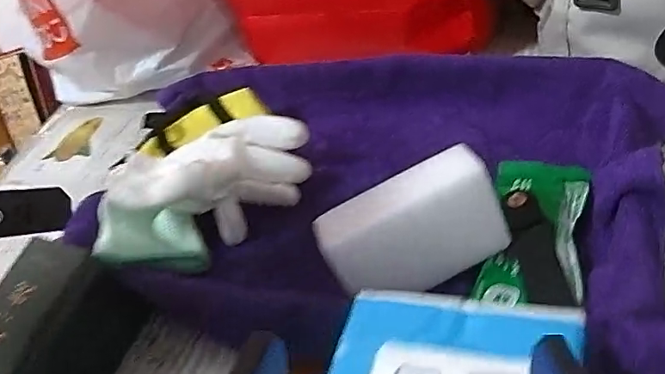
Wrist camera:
Query: Does a 0.13 m opening suffice to grasp the white sponge across its width? Yes or no?
Result: yes
Query: Let me know the length of the white sponge. Round it.
Result: roughly 0.08 m
Query: The green packet seen at (561, 188) is how far from the camera? Round it.
Result: roughly 0.29 m
